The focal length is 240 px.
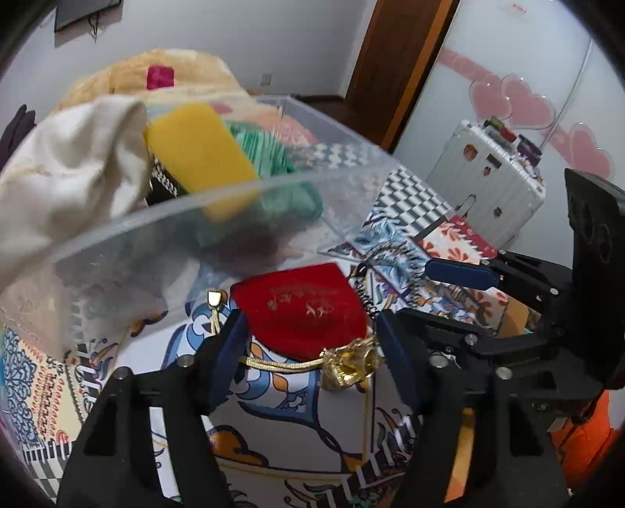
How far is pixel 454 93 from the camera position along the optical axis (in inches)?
32.05

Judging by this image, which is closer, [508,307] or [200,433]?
[200,433]

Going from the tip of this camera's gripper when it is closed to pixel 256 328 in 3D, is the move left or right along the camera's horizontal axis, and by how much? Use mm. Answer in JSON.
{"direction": "left", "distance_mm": 32}

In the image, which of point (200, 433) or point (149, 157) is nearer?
point (200, 433)

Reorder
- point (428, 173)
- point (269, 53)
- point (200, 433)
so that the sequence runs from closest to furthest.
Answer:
point (200, 433)
point (428, 173)
point (269, 53)

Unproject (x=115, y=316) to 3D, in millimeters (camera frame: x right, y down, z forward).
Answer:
(-110, 36, 96)

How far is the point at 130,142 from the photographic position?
0.079 meters

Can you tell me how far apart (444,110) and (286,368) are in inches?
50.49

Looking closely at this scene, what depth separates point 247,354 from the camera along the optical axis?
0.120 m

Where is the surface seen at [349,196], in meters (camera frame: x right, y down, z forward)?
(0.022, -0.034, 0.144)

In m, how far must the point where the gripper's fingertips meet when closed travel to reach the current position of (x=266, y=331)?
0.028

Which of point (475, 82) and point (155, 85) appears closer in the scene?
point (155, 85)

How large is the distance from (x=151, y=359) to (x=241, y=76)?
71.18 inches

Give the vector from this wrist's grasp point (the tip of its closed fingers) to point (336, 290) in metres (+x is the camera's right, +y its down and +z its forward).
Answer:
(0.015, -0.012, 0.017)

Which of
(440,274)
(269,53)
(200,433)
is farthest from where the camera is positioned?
(269,53)

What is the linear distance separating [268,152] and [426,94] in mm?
1243

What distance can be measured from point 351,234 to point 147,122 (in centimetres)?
16.1

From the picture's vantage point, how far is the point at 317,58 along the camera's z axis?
1507 mm

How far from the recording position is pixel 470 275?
14.8 centimetres

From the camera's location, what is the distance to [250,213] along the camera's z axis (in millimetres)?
105

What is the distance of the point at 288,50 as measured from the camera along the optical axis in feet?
4.312

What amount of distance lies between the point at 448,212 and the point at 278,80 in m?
1.832

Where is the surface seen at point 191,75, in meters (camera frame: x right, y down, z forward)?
(-0.362, -0.523, 0.497)

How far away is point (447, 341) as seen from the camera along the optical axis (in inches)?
3.94

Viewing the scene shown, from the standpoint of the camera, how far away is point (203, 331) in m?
0.122

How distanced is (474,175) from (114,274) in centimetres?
82.2

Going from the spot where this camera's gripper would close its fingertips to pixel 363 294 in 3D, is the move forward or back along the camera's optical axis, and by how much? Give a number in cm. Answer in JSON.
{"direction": "forward", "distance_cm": 3.3}
